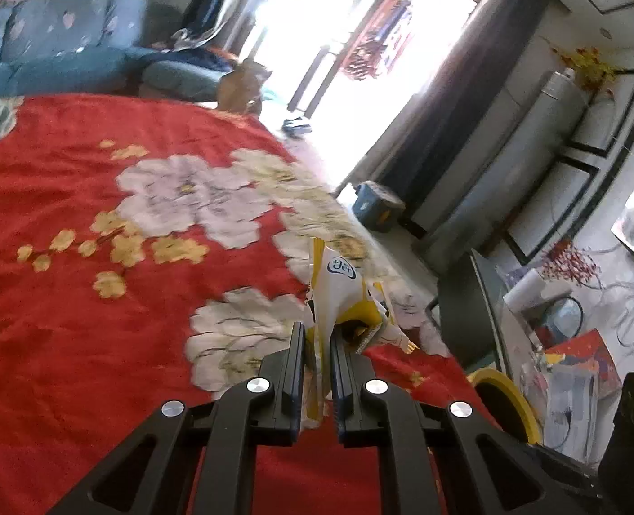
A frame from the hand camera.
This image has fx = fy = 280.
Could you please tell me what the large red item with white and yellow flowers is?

A floral bed cover

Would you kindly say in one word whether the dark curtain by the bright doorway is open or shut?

Open

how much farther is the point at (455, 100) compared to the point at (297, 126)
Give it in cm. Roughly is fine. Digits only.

39

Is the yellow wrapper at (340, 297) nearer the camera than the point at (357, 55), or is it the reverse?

yellow wrapper at (340, 297)

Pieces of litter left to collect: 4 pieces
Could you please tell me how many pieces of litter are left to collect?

4 pieces

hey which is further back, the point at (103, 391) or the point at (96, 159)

point at (96, 159)

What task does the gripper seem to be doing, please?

Picking up a wrapper

